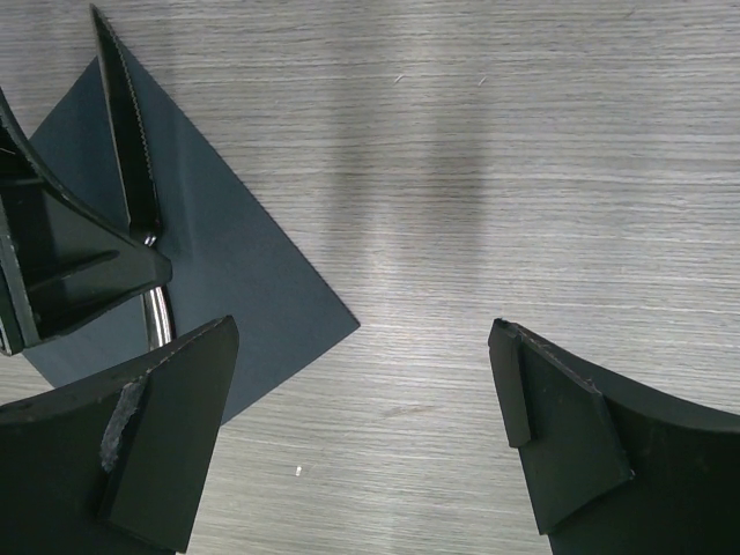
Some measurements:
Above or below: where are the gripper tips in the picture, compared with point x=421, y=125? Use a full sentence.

In the picture, the gripper tips are below point x=421, y=125.

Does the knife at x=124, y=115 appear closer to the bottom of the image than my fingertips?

No.

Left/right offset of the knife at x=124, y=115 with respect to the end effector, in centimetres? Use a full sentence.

To line the gripper up with the knife at x=124, y=115, it needs to move 13.0 cm to the left.

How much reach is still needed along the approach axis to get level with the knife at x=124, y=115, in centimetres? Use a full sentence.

Projected onto the approach axis, the distance from the fingertips to the knife at x=124, y=115 comes to 13.7 cm.

